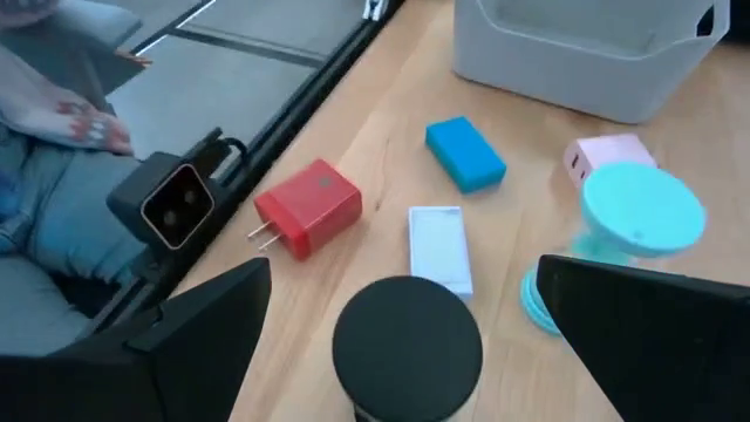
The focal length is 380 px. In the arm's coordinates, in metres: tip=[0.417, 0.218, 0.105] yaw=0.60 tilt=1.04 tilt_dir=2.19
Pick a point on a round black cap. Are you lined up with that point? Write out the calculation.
Round black cap: at (407, 340)
Going straight down, the gripper lands at: (407, 301)
Offset right in the picture ~ -0.001 m
Offset up in the picture ~ -0.012 m
Picture right, in the arm's axes = (cos(yaw), sin(yaw)) = (cos(0.60), sin(0.60)) = (0.825, 0.565)
Picture up, in the arm's axes = (-sin(yaw), cos(yaw)) = (-0.565, 0.825)
Move = offset right * picture right + offset up * picture up = -0.001 * (0.825, 0.565) + (-0.012) * (-0.565, 0.825) = (0.006, -0.010) m
Goal = tip + move = (0.417, 0.218) + (0.006, -0.010) = (0.423, 0.208) m
Length of the move = sqrt(0.006**2 + (-0.010)**2) = 0.012 m
Lined up (within 0.02 m)? 0.012 < 0.02, so yes
